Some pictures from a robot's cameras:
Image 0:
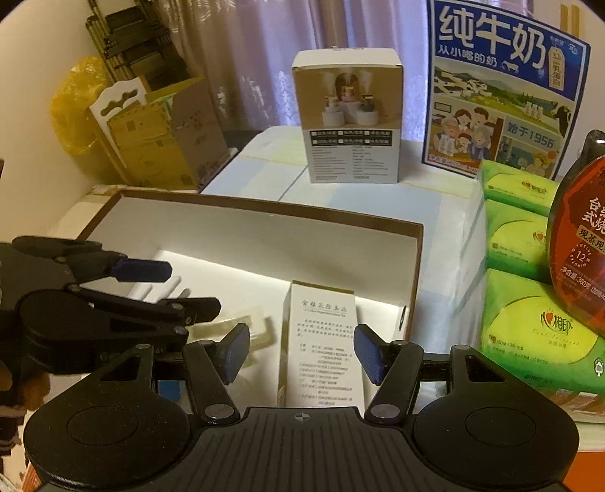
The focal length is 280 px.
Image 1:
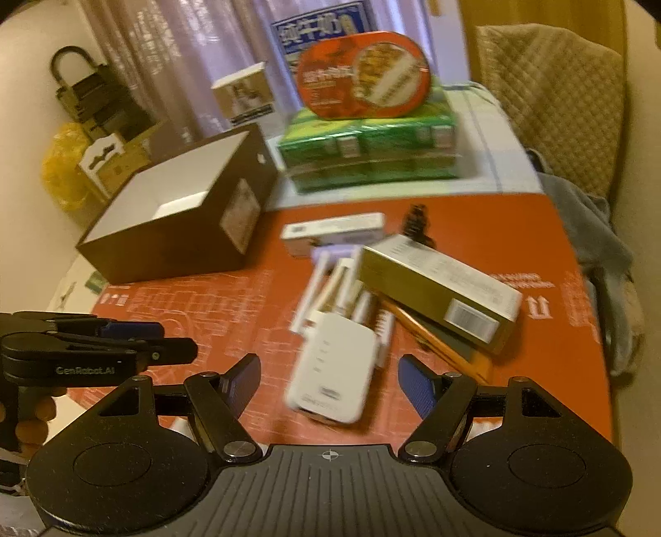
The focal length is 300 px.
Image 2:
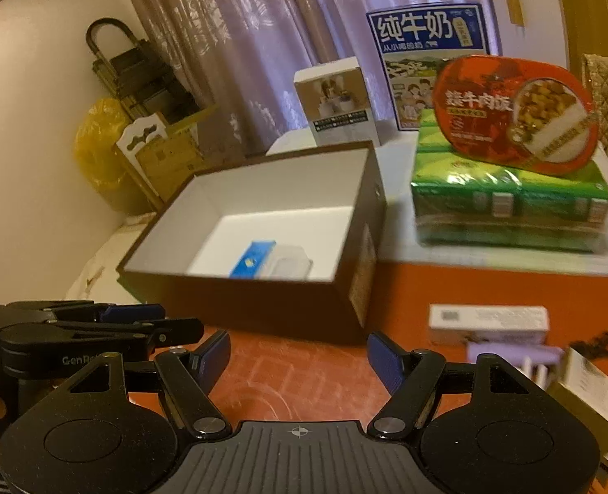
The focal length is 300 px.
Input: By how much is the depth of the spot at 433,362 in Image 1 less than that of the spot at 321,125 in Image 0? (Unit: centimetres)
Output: 7.3 cm
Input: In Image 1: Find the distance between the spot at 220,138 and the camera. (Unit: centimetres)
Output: 50.8 cm
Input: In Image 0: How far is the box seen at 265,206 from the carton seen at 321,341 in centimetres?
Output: 11.6 cm
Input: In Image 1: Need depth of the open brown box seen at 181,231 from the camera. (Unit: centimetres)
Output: 37.0 cm
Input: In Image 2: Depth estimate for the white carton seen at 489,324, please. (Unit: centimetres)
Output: 24.9 cm
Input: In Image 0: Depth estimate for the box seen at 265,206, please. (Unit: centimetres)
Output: 22.7 cm
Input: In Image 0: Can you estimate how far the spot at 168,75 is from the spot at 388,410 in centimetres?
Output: 191.3 cm
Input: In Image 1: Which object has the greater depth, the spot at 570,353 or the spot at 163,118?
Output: the spot at 163,118
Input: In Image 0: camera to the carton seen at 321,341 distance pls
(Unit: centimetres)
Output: 21.1 cm
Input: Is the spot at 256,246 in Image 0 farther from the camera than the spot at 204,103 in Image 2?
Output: no
